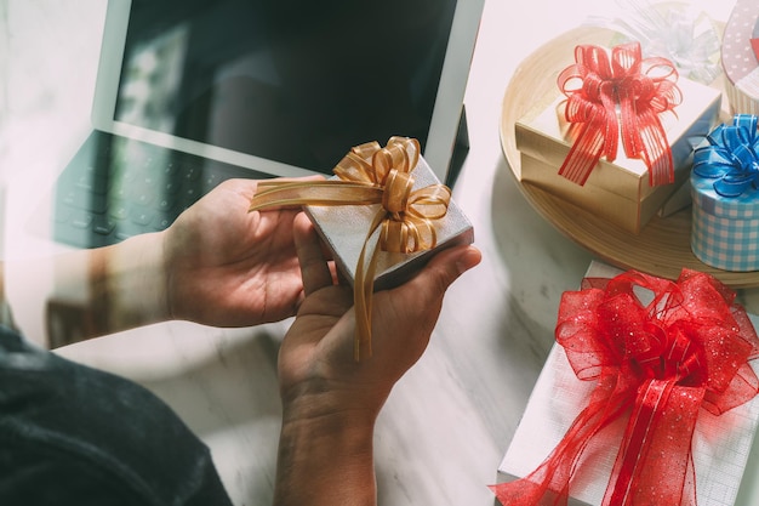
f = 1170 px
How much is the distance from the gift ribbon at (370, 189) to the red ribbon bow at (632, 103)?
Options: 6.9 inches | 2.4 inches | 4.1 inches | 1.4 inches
6.9 inches
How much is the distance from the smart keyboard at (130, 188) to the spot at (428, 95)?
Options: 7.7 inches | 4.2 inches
7.7 inches
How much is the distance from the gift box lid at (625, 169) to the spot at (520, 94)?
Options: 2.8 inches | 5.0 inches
5.0 inches
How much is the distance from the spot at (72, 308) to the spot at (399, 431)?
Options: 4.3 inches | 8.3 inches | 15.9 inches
8.3 inches
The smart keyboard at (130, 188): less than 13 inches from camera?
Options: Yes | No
No
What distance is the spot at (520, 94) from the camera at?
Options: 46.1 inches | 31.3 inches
31.3 inches
